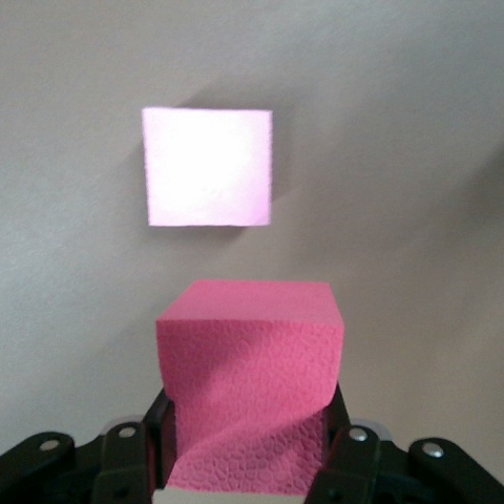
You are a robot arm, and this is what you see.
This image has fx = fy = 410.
**So how far away from us is the pale pink foam cube located at (209, 167) in this picture, in cm? Digits only.**
20.9

**How wide does the hand have to open to take the pale pink foam cube located at (209, 167), in cm? Digits only.**
6.4

**Find the distance between the pale pink foam cube located at (209, 167) and the deep pink foam cube located at (249, 379). Use cm. Digits only.**
12.1

